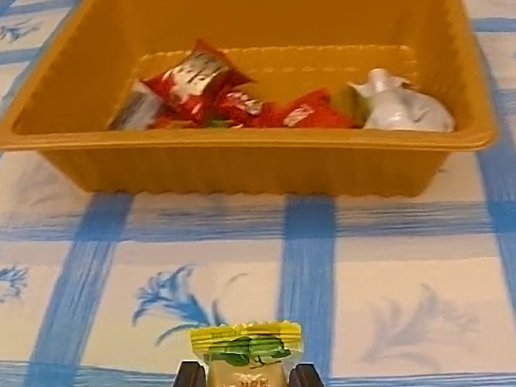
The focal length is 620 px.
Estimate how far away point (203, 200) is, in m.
0.358
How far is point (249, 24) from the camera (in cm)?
45.0
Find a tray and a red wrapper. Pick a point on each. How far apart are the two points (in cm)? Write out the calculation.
Tray: at (300, 26), depth ≈ 44.5 cm
Red wrapper: at (190, 89), depth ≈ 37.5 cm
Offset across the image ≈ 10.0 cm
Depth offset = 44.5 - 37.5 = 7.0 cm
Distance = √(offset across the image² + depth offset²) = √(10.0² + 7.0²) = 12.2 cm
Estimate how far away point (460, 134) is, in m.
0.277
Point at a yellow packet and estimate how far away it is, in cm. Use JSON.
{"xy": [250, 358], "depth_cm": 14.6}
